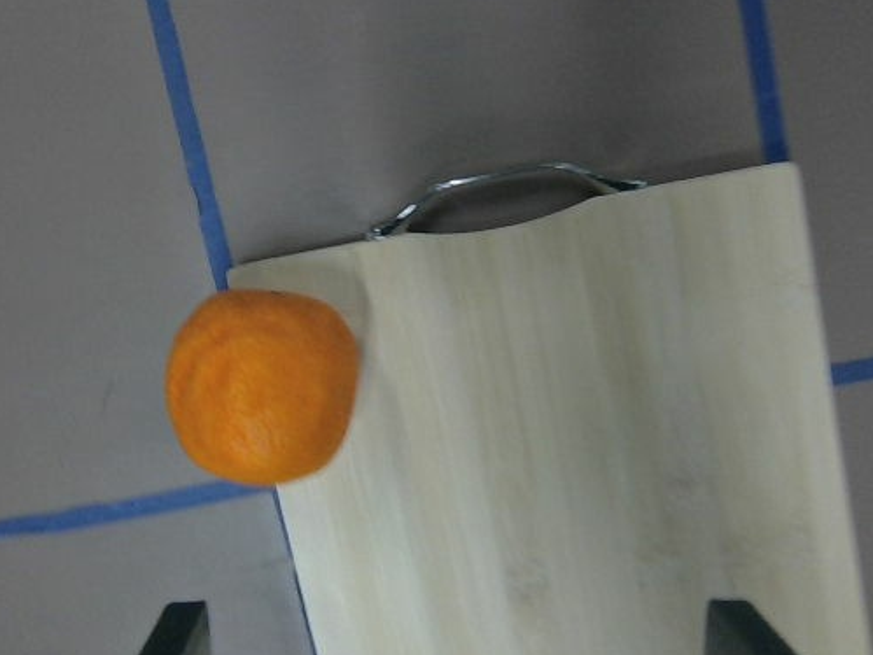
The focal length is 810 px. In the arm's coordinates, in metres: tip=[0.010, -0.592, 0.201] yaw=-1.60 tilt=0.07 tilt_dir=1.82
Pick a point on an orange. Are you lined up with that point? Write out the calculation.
Orange: at (265, 363)
Going straight down, the gripper lands at: (451, 403)
Error right in the picture ≈ -0.065 m
Error up in the picture ≈ 0.030 m
Picture right, in the arm's axes = (cos(yaw), sin(yaw)) = (cos(-1.60), sin(-1.60)) = (-0.029, -1.000)
Picture up, in the arm's axes = (-sin(yaw), cos(yaw)) = (1.000, -0.029)
Move = error right · picture right + error up · picture up = -0.065 · (-0.029, -1.000) + 0.030 · (1.000, -0.029) = (0.032, 0.064) m
Goal = tip + move = (0.010, -0.592) + (0.032, 0.064) = (0.042, -0.528) m
Distance to move = √(0.032² + 0.064²) = 0.072 m
Lined up (within 0.02 m)? 0.072 ≥ 0.02, so no
